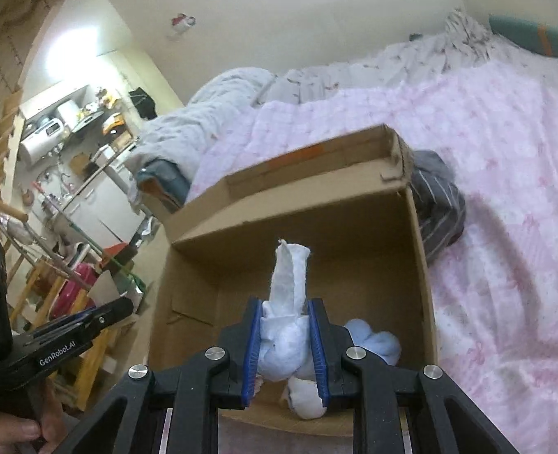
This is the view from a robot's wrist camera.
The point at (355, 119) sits 569 millimeters from the camera.
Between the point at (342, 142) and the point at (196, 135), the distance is 484 millimeters.
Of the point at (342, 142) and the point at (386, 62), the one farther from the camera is the point at (386, 62).
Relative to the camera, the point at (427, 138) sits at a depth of 407 millimeters.
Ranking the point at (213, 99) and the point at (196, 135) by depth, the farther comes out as the point at (213, 99).
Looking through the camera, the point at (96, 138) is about 2488 millimeters away.
